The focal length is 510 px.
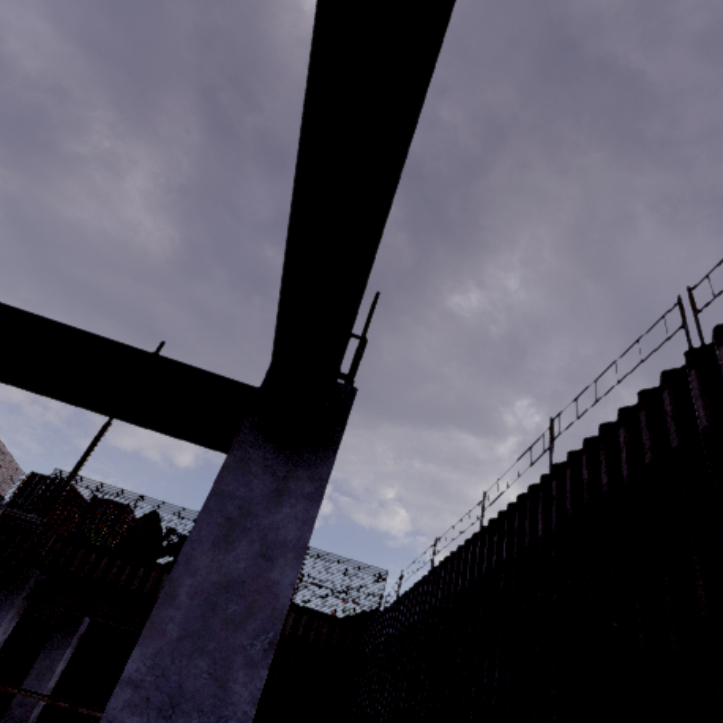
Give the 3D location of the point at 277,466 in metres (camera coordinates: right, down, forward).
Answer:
(-0.49, 0.62, 2.99)

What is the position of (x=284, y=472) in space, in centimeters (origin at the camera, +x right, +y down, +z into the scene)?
(-44, 66, 297)

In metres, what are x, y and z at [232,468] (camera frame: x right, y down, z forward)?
(-0.73, 0.62, 2.93)

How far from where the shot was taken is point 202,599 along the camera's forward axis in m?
2.51

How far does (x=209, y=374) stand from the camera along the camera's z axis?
3.45m

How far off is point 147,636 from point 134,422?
145 cm

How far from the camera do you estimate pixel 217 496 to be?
2815 mm

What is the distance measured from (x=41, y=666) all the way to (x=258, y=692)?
628 inches

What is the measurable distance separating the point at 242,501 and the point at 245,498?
2cm

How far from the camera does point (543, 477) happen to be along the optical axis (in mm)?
9491

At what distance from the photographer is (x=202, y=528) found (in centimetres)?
270

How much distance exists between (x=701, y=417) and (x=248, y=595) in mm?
5674

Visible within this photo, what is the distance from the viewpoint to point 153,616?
2.42m

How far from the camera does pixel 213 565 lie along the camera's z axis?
260 cm

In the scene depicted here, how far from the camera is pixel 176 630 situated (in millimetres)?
2407

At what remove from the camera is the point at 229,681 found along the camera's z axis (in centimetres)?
233
